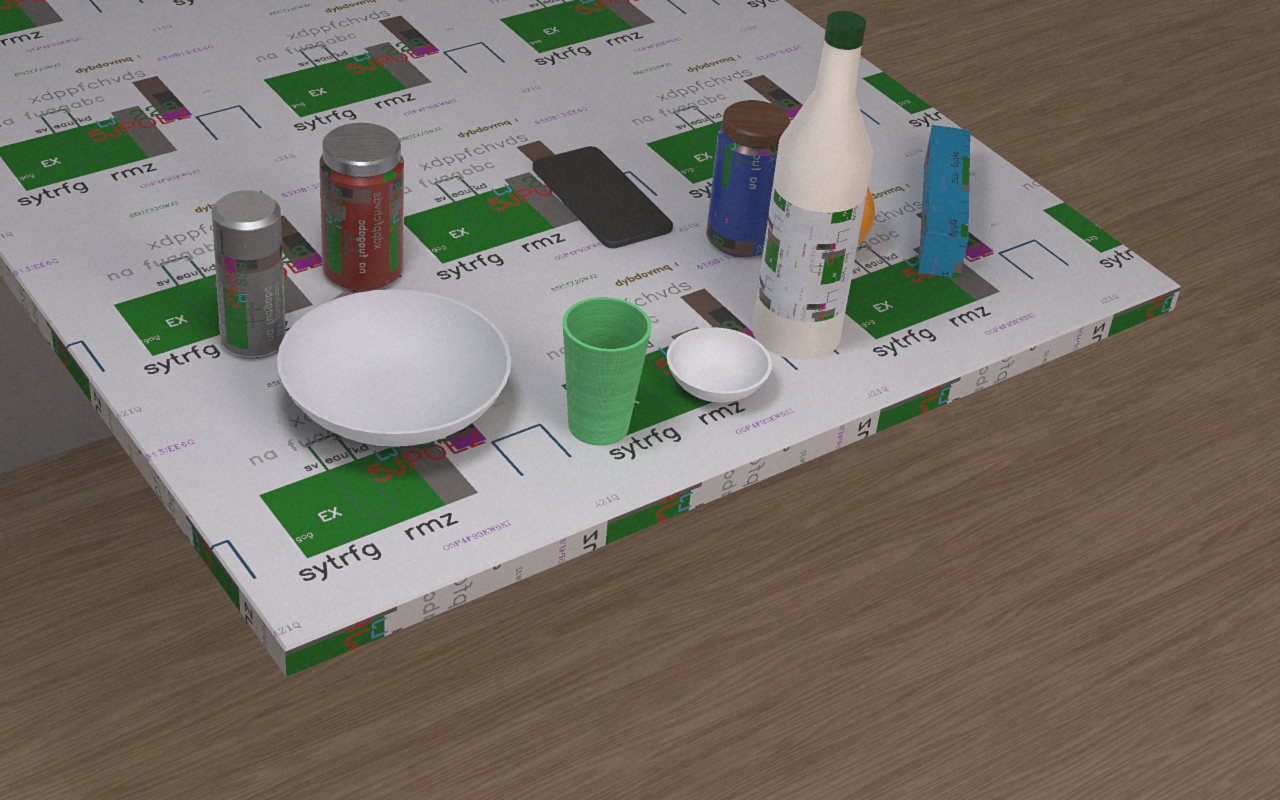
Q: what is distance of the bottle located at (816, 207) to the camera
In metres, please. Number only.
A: 1.60
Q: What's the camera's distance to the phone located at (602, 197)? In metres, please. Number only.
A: 1.85
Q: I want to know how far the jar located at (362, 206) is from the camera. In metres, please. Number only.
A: 1.66
